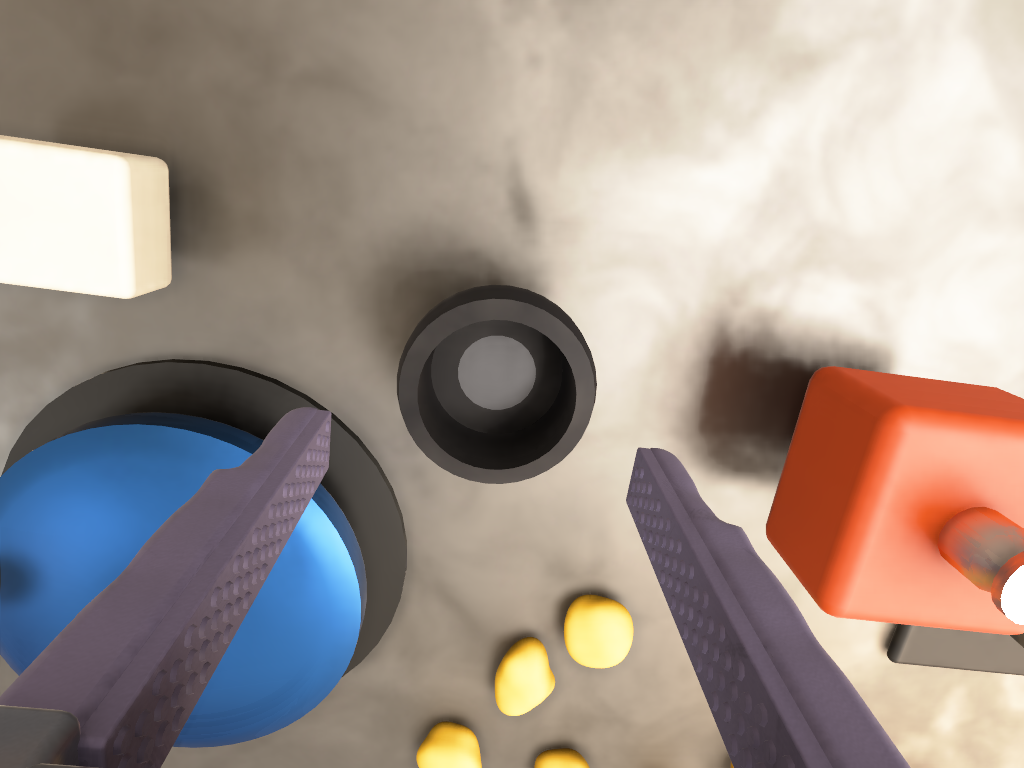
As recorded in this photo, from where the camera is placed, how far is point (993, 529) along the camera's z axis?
20.1 cm

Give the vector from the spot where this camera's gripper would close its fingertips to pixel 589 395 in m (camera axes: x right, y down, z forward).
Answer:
(0.036, -0.015, 0.061)

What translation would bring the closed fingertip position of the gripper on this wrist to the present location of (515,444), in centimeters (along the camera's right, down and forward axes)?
(0.9, 0.5, 8.8)

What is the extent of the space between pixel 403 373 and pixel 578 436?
6.9 cm

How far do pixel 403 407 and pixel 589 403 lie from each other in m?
0.069

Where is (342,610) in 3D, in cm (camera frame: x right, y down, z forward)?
(-7.4, 10.0, 27.3)

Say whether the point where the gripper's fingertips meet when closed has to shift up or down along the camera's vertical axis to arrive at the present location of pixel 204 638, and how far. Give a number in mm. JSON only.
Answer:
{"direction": "down", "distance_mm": 18}

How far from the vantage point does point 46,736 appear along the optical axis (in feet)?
0.208

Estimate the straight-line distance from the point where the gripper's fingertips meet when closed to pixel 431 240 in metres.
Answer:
0.133

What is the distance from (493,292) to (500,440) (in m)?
0.069

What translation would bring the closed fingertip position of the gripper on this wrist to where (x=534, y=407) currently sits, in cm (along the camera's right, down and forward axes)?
(1.7, -1.0, 9.3)

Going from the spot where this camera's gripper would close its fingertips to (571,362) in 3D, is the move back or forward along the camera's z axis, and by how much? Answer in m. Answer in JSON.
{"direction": "forward", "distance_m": 0.056}

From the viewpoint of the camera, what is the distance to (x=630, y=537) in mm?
317

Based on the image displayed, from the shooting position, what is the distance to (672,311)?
0.921 feet

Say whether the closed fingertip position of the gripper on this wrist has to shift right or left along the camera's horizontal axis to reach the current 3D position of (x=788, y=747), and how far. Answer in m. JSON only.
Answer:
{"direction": "right", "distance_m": 0.044}

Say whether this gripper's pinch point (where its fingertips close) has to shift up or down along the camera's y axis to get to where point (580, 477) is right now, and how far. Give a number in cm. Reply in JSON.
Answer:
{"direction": "down", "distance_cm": 2.6}

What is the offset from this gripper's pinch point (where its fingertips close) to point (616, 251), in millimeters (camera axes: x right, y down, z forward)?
(53, -78, 105)

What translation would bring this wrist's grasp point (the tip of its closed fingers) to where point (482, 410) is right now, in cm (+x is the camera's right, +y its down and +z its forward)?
(-0.5, -0.9, 9.2)

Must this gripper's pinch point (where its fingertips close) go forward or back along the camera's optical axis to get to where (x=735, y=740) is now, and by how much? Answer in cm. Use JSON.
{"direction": "back", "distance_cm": 7.2}

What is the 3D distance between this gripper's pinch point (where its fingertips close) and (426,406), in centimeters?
8.0
